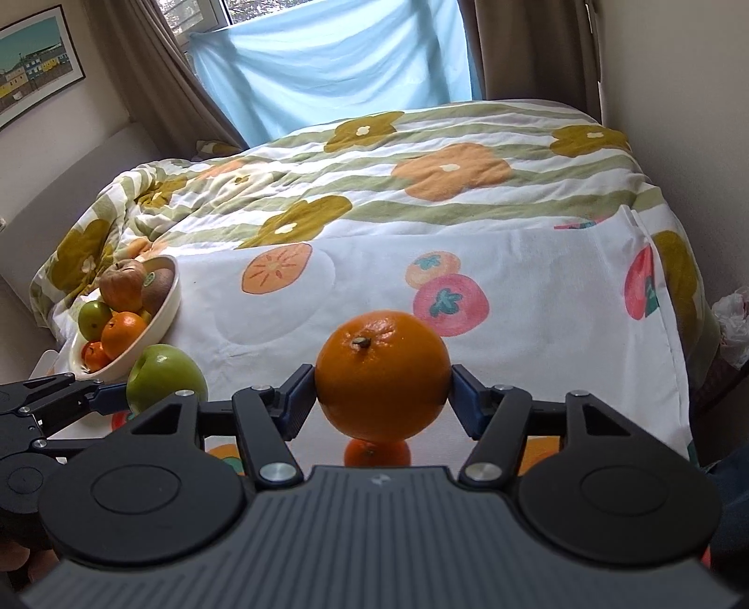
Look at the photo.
width of the orange (centimetres) = 5.0
lens-to-orange distance (centimetres) = 11.7
